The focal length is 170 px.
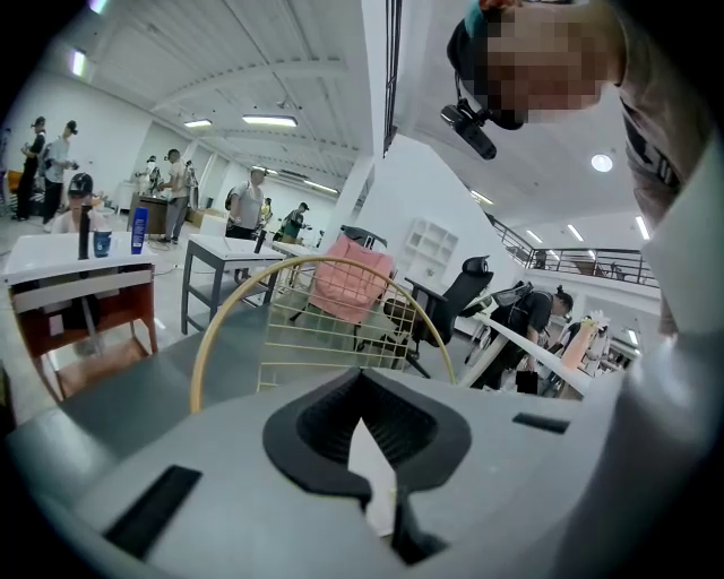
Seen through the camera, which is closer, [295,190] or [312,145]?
[312,145]

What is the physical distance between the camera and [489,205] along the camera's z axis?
5760 millimetres

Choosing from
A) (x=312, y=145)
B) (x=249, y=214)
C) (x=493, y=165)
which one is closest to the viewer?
(x=249, y=214)

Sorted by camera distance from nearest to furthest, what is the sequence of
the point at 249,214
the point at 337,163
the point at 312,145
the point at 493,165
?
the point at 249,214 < the point at 312,145 < the point at 337,163 < the point at 493,165

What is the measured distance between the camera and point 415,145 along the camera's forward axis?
315.5 centimetres

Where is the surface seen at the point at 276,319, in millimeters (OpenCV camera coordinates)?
(-702, 307, 1331)

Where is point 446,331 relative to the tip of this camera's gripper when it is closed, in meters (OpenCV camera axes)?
(0.619, 0.300, 1.011)

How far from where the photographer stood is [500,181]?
506.3 centimetres

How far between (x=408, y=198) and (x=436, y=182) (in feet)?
2.471

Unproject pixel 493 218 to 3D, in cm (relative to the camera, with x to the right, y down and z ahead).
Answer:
(455.6, -219.5, 466.0)

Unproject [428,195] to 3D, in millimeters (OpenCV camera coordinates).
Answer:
(1481, -1912, 3271)

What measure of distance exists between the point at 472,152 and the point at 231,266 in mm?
7887

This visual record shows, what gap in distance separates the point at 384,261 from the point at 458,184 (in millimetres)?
3136

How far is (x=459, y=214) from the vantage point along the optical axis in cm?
325.0

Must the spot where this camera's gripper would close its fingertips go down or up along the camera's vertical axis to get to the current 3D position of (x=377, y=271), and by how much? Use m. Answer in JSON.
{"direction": "up", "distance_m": 0.084}

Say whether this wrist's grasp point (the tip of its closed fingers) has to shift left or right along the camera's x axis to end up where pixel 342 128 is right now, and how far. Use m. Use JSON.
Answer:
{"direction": "left", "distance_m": 0.306}

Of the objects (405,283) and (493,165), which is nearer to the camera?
(405,283)

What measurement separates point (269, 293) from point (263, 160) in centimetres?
526.1

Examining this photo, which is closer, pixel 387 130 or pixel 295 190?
pixel 387 130

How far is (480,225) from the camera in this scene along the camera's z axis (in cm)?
323.7

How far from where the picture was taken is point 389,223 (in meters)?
3.423

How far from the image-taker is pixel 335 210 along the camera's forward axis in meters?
2.648

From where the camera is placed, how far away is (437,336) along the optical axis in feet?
1.482

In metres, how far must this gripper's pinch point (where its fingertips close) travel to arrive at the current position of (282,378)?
0.960

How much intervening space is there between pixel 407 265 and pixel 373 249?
4.491 feet

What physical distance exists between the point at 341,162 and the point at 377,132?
1.916m

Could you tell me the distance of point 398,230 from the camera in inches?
134.50
